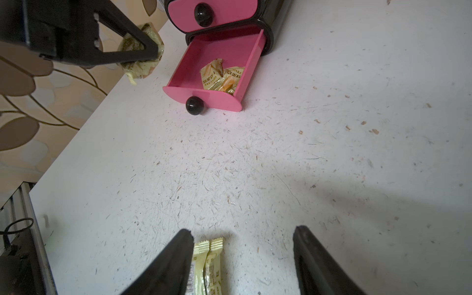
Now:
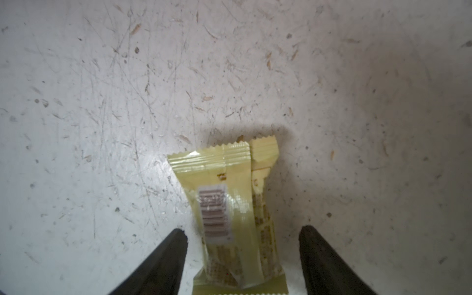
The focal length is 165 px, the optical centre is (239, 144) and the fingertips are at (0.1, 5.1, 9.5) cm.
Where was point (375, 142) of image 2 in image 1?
[279, 241]
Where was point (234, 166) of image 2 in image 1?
[201, 253]
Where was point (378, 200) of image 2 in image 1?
[286, 282]
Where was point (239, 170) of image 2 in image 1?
[202, 255]
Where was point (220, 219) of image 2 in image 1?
[190, 281]
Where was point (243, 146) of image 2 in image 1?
[207, 243]
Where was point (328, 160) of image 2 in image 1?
[256, 253]
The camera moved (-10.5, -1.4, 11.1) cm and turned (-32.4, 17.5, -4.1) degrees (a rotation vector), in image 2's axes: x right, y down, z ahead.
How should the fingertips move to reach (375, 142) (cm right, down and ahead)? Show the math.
Same point in image 1: (279, 241)
Lens distortion: small
Without the rotation = (279, 241) rotated by (32.4, -17.5, 4.1) degrees = (222, 138)
Shift in x = 222 - 375 = -153 px
Pixels from centre = 222 - 239 = -17 px
Depth = (focal length · move right - pixels from centre · move ahead) / shift = (165 · (-10.5) - (-17) · 11.1) / (-153) = (-1732.5 - (-188.7)) / (-153) = -1543.8 / (-153) = 10.1 cm
Right of the camera = (x - centre x) · depth / focal length = (375 - 239) · 10.1 / 165 = 8.3 cm
Down from the camera = (y - centre y) · depth / focal length = (142 - 144) · 10.1 / 165 = -0.1 cm
From the fingertips = (right, down, depth) - fingertips = (8.3, -0.1, 10.1) - (0.1, 5.1, 9.5) = (8.2, -5.2, 0.6) cm
Would closing now pinch that exact spot? no
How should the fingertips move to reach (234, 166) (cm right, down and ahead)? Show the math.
Same point in image 1: (201, 253)
Lens distortion: small
Without the rotation = (201, 253) rotated by (32.4, -17.5, 4.1) degrees = (149, 148)
Shift in x = 149 - 234 = -85 px
Pixels from centre = 149 - 239 = -90 px
Depth = (focal length · move right - pixels from centre · move ahead) / shift = (165 · (-10.5) - (-90) · 11.1) / (-85) = (-1732.5 - (-999)) / (-85) = -733.5 / (-85) = 8.6 cm
Right of the camera = (x - centre x) · depth / focal length = (234 - 239) · 8.6 / 165 = -0.3 cm
Down from the camera = (y - centre y) · depth / focal length = (166 - 144) · 8.6 / 165 = 1.1 cm
From the fingertips = (right, down, depth) - fingertips = (-0.3, 1.1, 8.6) - (0.1, 5.1, 9.5) = (-0.4, -4.0, -0.9) cm
Would closing now pinch that exact spot? no
